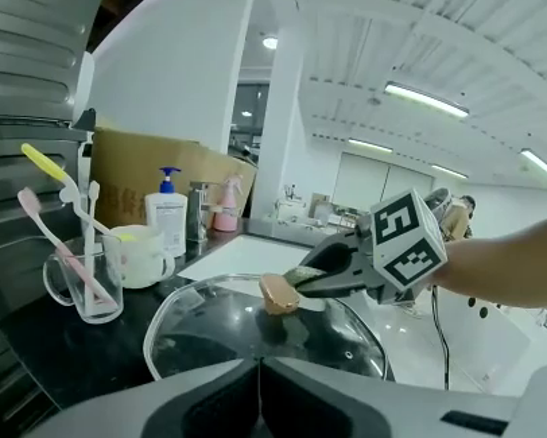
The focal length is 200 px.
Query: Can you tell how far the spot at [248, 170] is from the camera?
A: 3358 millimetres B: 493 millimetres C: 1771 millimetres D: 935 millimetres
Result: D
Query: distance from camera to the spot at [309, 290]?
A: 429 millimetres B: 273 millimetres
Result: B
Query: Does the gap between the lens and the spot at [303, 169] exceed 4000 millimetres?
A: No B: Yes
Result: B
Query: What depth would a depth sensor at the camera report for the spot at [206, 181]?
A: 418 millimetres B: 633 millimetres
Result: B
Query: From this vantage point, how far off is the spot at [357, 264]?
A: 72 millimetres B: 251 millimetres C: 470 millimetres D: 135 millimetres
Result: B
